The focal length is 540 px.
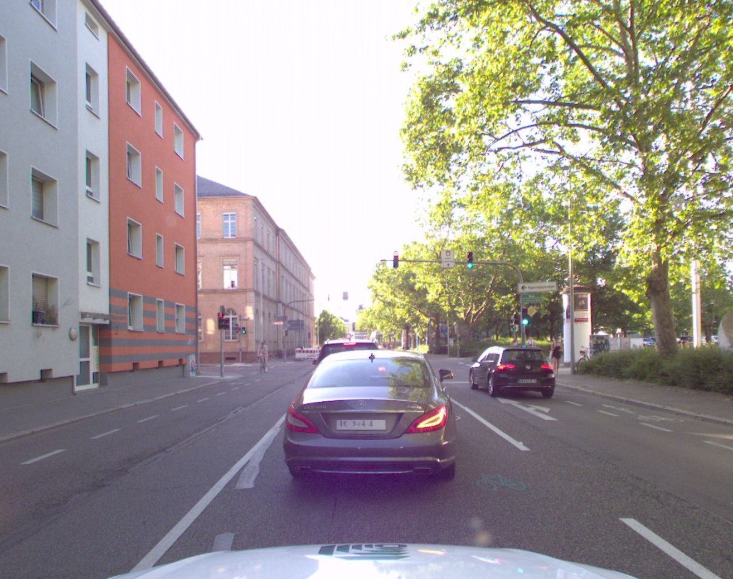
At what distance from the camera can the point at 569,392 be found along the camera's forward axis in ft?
55.2

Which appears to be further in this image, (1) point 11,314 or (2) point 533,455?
(1) point 11,314

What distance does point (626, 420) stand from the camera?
1040cm

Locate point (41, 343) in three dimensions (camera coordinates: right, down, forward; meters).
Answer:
(-8.64, 1.44, 14.07)

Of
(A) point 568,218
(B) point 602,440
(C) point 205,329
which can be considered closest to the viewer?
(B) point 602,440

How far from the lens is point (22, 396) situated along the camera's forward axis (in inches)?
528

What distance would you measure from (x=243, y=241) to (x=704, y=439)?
132 ft

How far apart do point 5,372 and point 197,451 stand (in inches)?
304

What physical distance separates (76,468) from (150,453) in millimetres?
1160

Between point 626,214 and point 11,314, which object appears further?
point 626,214

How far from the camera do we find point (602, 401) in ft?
45.4

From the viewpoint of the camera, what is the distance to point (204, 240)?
44.9 meters

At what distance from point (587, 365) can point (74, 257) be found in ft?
61.4

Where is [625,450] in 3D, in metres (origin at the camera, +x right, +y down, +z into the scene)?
(3.60, 2.23, 7.46)

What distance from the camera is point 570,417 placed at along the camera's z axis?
11.0 metres

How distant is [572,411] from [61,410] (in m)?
11.9

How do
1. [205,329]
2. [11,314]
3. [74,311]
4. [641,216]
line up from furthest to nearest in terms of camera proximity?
1. [205,329]
2. [641,216]
3. [74,311]
4. [11,314]

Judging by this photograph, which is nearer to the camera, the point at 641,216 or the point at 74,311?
the point at 74,311

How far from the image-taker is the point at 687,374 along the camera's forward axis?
14837mm

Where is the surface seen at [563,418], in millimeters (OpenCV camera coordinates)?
(3865, 2536, 10568)

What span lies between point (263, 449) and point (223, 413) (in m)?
4.86

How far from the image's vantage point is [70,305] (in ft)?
50.9

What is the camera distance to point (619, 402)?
45.5 feet
